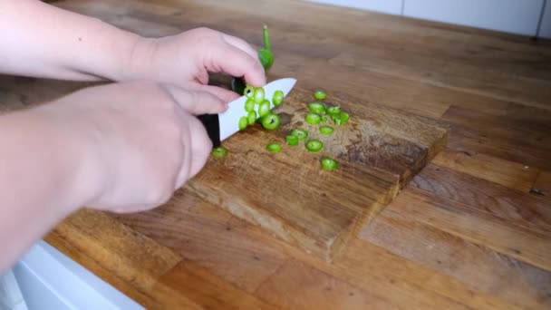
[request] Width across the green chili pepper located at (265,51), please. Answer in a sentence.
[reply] The span of the green chili pepper located at (265,51) from edge to edge is 0.017 m.
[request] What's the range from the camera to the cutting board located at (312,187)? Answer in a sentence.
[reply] The camera sees the cutting board located at (312,187) at a depth of 0.759 m.
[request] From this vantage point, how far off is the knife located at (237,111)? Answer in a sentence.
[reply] The z-distance from the camera to the knife located at (237,111) is 0.820 m.
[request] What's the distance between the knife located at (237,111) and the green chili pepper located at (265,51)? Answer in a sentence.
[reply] From the knife located at (237,111) to the green chili pepper located at (265,51) it is 0.216 m.
